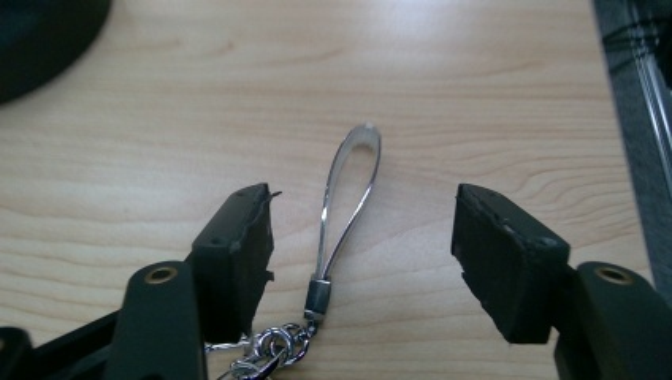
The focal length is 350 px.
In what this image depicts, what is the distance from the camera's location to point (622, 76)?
3.075ft

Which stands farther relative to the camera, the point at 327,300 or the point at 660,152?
the point at 660,152

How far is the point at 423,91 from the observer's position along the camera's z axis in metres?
0.189

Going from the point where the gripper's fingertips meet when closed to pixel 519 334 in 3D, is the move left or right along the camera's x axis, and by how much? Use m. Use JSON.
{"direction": "right", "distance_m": 0.031}

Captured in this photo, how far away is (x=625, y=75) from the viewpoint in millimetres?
938

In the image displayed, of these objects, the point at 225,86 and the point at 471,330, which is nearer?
the point at 471,330

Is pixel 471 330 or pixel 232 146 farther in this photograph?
pixel 232 146

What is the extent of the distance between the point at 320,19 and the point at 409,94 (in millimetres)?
74

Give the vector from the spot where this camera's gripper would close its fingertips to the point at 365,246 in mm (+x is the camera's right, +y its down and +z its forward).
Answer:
(5, 17, 48)

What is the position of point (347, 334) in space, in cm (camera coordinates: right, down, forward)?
(0.6, 6.2, 14.7)

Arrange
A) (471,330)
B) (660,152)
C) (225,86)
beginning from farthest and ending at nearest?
(660,152) > (225,86) > (471,330)

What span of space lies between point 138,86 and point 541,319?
216 mm

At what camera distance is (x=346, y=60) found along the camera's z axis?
19.8 centimetres

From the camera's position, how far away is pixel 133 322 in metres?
0.056

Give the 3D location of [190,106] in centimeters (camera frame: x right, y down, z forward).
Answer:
(-7.9, -4.6, 18.9)

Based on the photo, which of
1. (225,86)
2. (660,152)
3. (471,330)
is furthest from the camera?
(660,152)

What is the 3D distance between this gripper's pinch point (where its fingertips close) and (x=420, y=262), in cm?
5.9

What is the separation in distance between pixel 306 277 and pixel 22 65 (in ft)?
0.613

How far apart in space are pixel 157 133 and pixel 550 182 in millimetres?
204

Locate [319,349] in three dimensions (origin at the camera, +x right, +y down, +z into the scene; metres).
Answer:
(-0.006, 0.067, 0.145)

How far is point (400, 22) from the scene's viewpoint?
0.207 meters

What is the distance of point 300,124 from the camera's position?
184 mm

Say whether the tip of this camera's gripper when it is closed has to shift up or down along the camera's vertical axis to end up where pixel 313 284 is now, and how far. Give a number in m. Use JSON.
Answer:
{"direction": "down", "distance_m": 0.032}

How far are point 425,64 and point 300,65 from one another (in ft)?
0.235

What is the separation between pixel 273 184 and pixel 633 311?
0.465 feet

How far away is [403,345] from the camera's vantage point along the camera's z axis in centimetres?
14.5

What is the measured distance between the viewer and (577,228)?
16.1 cm
